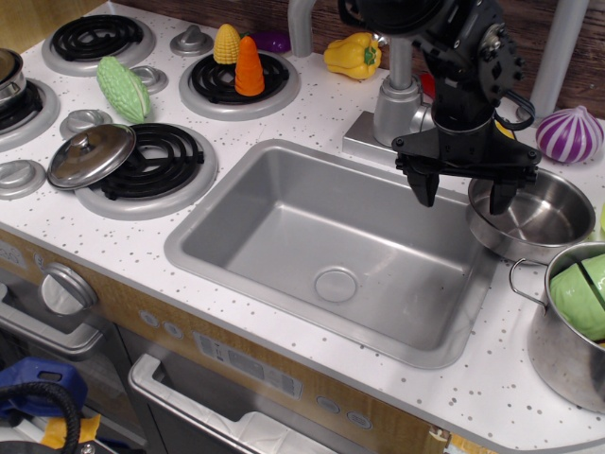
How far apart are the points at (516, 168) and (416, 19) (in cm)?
18.7
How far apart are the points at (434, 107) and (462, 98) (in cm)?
3.4
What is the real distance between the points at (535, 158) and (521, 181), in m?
0.03
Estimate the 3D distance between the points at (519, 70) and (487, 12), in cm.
7.1
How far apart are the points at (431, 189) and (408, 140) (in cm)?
5.5
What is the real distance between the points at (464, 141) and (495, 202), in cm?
7.2
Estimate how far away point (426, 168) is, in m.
0.43
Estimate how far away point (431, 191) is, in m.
0.46
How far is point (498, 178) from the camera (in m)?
0.41
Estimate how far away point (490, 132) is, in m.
0.41
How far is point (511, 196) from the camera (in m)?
0.42
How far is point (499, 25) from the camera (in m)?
0.31
